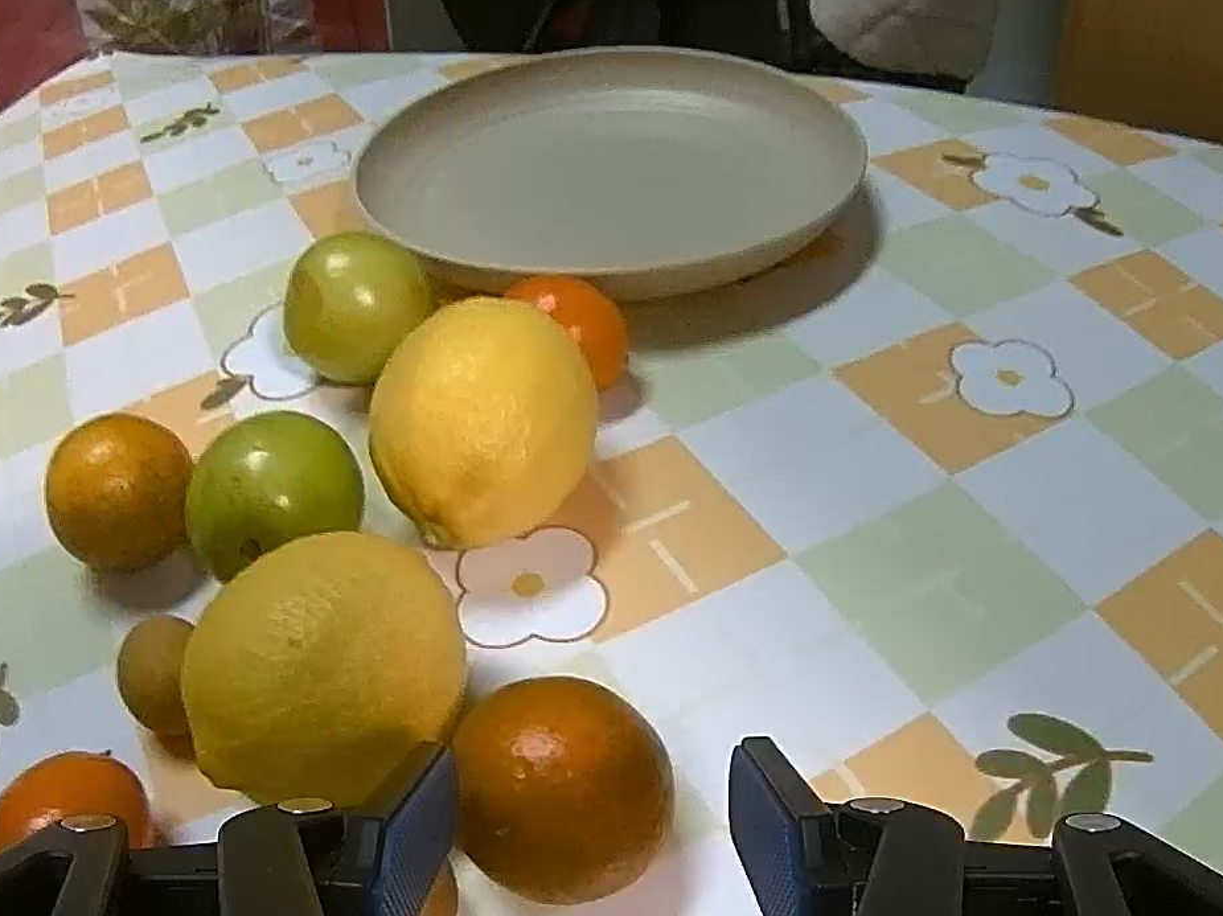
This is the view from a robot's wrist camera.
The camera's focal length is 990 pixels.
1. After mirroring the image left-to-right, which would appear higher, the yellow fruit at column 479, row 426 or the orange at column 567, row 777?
The yellow fruit
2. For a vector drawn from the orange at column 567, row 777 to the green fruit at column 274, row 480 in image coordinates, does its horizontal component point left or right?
Left
